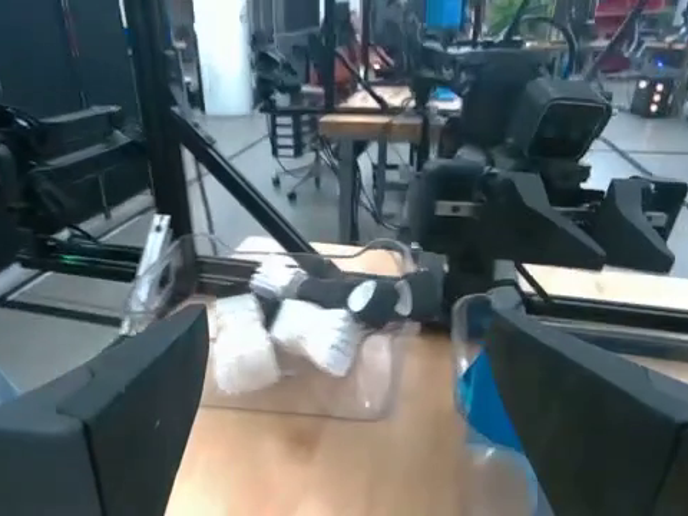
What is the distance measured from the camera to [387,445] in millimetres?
388

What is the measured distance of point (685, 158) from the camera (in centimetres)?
399.1

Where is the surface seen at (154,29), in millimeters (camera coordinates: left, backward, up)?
(200, -469, 241)

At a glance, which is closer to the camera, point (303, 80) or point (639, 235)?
point (639, 235)

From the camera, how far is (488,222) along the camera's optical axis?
1.021 feet

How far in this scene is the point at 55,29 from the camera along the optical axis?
7.630 ft

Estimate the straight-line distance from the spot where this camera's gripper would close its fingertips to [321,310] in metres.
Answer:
0.29

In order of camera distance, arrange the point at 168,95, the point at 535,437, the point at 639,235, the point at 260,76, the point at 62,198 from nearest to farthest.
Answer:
the point at 535,437
the point at 639,235
the point at 168,95
the point at 62,198
the point at 260,76

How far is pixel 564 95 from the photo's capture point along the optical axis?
1.025ft

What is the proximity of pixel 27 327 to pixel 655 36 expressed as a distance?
211.94 inches

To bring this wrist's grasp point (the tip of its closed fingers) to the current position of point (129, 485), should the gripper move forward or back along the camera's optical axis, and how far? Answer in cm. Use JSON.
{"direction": "back", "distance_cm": 4.4}

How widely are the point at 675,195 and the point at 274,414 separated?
13.93 inches

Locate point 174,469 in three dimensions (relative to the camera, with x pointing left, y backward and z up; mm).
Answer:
(31, -83, -39)

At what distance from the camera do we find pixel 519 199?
0.29 m

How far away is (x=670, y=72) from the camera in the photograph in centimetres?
447.8

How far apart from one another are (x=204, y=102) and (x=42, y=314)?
2.69 m

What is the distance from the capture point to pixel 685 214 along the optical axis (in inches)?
118.99

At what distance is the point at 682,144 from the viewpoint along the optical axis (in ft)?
14.03

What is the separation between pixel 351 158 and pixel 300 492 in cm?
147.3

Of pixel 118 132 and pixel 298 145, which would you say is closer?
pixel 118 132

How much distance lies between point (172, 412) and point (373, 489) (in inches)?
12.23

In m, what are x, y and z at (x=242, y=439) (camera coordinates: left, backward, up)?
(0.087, -0.391, -0.155)

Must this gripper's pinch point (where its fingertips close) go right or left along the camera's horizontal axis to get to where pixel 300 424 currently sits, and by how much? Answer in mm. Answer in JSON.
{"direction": "left", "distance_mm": 40}

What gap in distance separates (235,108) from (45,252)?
380.8 cm

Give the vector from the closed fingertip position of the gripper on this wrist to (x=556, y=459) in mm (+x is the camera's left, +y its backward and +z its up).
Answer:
(-37, 22, -19)

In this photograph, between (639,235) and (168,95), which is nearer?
(639,235)

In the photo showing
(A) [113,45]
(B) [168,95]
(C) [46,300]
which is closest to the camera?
(B) [168,95]
